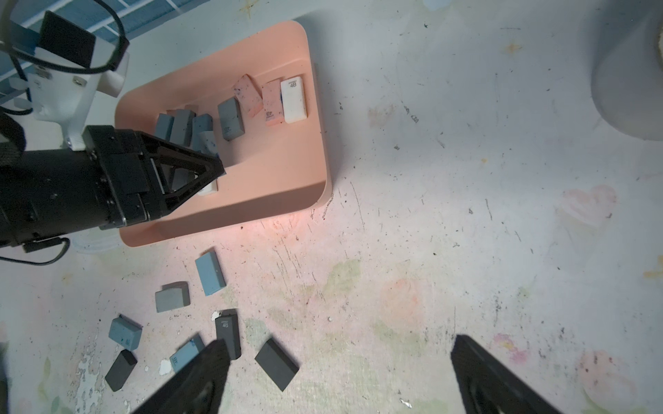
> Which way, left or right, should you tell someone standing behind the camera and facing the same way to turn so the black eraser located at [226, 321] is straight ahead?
left
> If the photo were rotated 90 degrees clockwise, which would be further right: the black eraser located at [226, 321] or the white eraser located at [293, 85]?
the white eraser
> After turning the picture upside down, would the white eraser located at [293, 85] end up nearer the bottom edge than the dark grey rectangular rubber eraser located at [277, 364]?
yes
